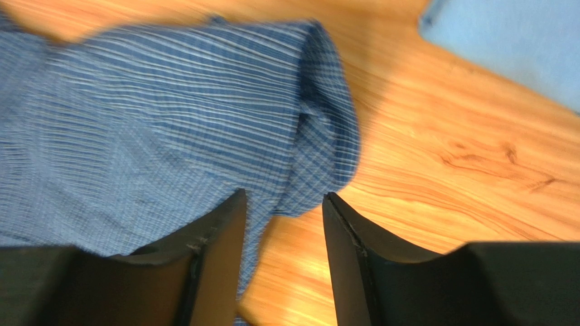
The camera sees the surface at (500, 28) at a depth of 6in.
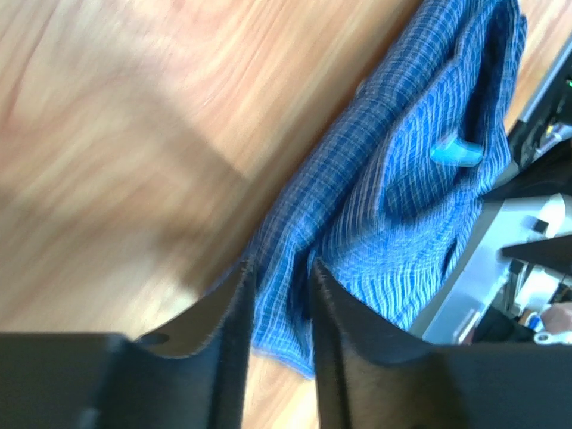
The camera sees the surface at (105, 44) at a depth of 4in.
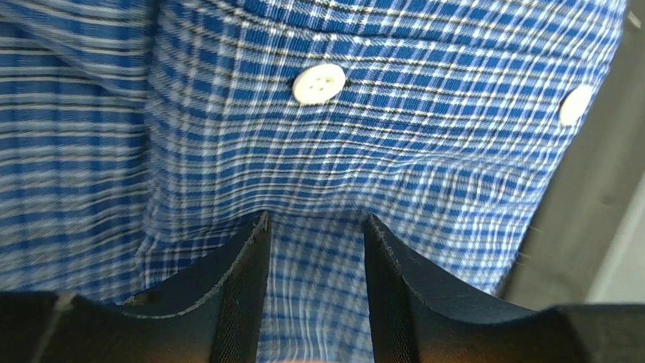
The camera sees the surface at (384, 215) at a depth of 6in.
